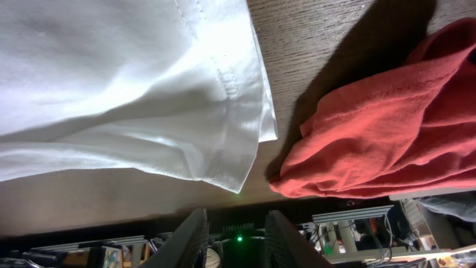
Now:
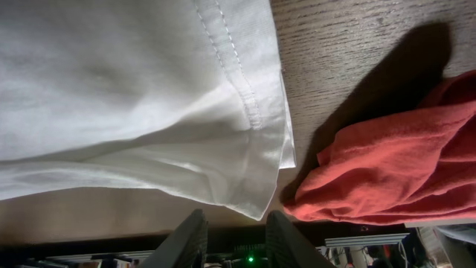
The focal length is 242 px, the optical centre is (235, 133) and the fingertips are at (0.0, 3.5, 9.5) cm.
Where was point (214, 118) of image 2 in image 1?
[186, 86]
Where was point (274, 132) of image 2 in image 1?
[251, 100]
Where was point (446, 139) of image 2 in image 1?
[430, 98]
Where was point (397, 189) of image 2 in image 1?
[381, 158]
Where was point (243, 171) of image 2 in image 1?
[221, 144]
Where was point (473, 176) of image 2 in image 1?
[455, 140]
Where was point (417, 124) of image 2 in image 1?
[400, 83]
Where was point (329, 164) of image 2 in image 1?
[312, 135]
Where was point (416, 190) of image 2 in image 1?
[399, 158]
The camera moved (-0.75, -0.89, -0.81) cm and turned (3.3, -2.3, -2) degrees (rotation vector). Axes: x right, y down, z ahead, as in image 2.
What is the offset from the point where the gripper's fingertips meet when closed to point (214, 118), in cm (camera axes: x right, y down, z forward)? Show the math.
Match in image 1: (186, 86)
Lens distortion: small
Without the rotation = (186, 86) rotated by (-3.3, 2.3, 2) degrees = (198, 99)
Shift in y = 99 − 118 = -19 px
Pixels from centre = 99 − 133 = -34 px
Depth = (focal length × move down − pixels from centre × move ahead) / shift = (242 × (-0.89) − (-34) × (-0.81)) / (-19) = (-215.38 − 27.54) / (-19) = -242.92 / (-19) = 12.8 cm
Right of the camera = (x − centre x) × depth / focal length = (214 − 235) × 12.8 / 242 = -1.1 cm
Down from the camera = (y − centre y) × depth / focal length = (118 − 133) × 12.8 / 242 = -0.8 cm
Offset = (right, down, depth) − fingertips = (-1.1, -0.8, 12.8) − (0.0, 3.5, 9.5) = (-1.1, -4.3, 3.3) cm
Would closing now pinch that exact spot? no
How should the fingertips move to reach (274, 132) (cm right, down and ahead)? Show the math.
Match in image 1: (251, 100)
Lens distortion: small
Without the rotation = (251, 100) rotated by (-3.3, 2.3, 2) degrees = (262, 115)
Shift in y = 115 − 132 = -17 px
Pixels from centre = 115 − 133 = -18 px
Depth = (focal length × move down − pixels from centre × move ahead) / shift = (242 × (-0.89) − (-18) × (-0.81)) / (-17) = (-215.38 − 14.58) / (-17) = -229.96 / (-17) = 13.5 cm
Right of the camera = (x − centre x) × depth / focal length = (274 − 235) × 13.5 / 242 = 2.2 cm
Down from the camera = (y − centre y) × depth / focal length = (132 − 133) × 13.5 / 242 = -0.1 cm
Offset = (right, down, depth) − fingertips = (2.2, -0.1, 13.5) − (0.0, 3.5, 9.5) = (2.2, -3.6, 4.0) cm
Would closing now pinch that exact spot? no
